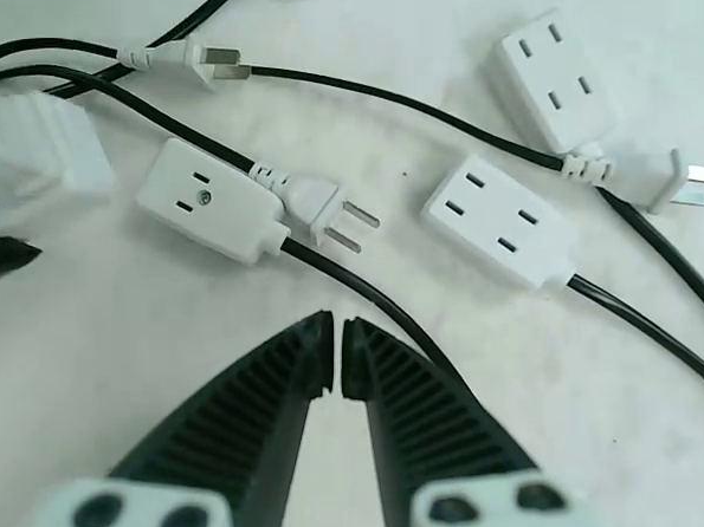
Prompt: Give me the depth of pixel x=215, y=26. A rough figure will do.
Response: Roughly 23 centimetres from the viewpoint.

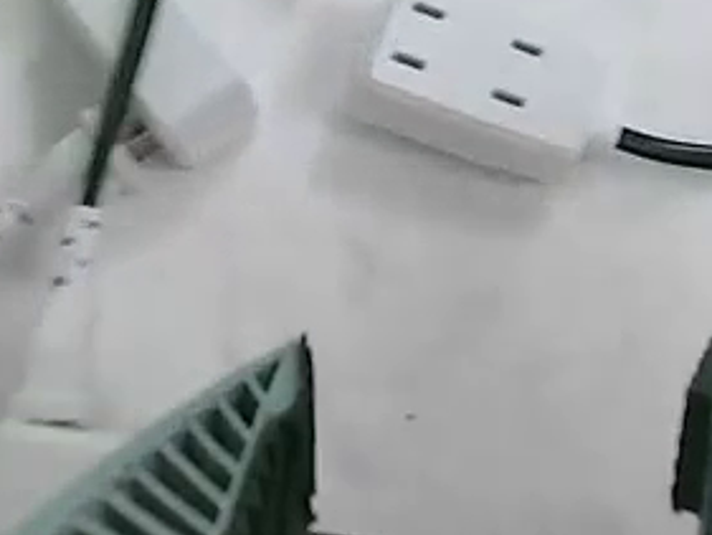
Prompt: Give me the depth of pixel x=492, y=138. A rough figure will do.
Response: Roughly 24 centimetres from the viewpoint.

